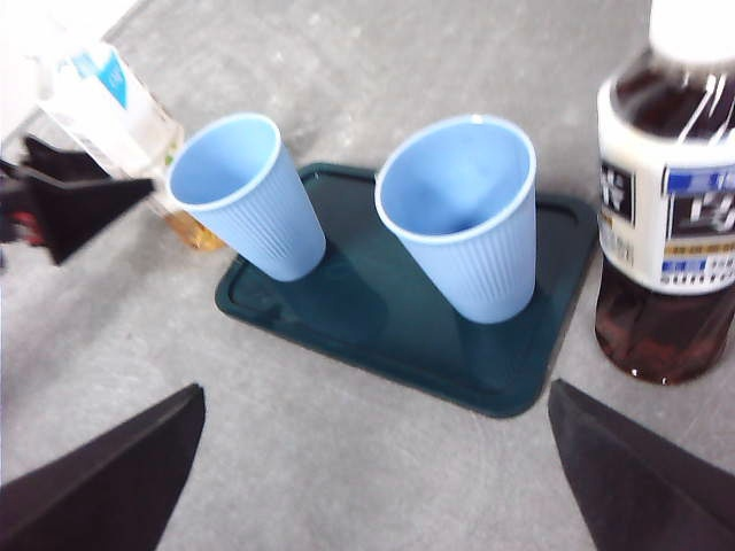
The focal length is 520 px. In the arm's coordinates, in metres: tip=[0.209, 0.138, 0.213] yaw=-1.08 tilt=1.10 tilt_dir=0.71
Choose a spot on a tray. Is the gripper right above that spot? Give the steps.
Tray: pixel (345, 310)
Going straight down, the gripper lands: below the picture
Gap right in the picture: about -0.098 m
Gap up in the picture: about 0.164 m
Picture right, in the arm's axes = (cos(yaw), sin(yaw)) = (cos(-1.08), sin(-1.08)) = (0.471, -0.882)
Picture up, in the arm's axes = (-sin(yaw), cos(yaw)) = (0.882, 0.471)
Move = gap right * picture right + gap up * picture up = -0.098 * (0.471, -0.882) + 0.164 * (0.882, 0.471) = (0.098, 0.164) m
New position = tip + move = (0.209, 0.138) + (0.098, 0.164) = (0.307, 0.302) m
Distance to move = sqrt(0.098^2 + 0.164^2) = 0.191 m
Lined up (within 0.02 m)? 0.191 >= 0.02, so no
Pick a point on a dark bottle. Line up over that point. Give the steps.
Dark bottle: pixel (666, 218)
Going straight down, the gripper lands: below the picture
Gap right in the picture: about 0.085 m
Gap up in the picture: about 0.069 m
Picture right, in the arm's axes = (cos(yaw), sin(yaw)) = (cos(-1.08), sin(-1.08)) = (0.471, -0.882)
Picture up, in the arm's axes = (-sin(yaw), cos(yaw)) = (0.882, 0.471)
Move = gap right * picture right + gap up * picture up = 0.085 * (0.471, -0.882) + 0.069 * (0.882, 0.471) = (0.101, -0.042) m
New position = tip + move = (0.209, 0.138) + (0.101, -0.042) = (0.310, 0.096) m
Distance to move = sqrt(0.101^2 + (-0.042)^2) = 0.109 m
Lined up to begin with (within 0.02 m)? 0.109 >= 0.02, so no
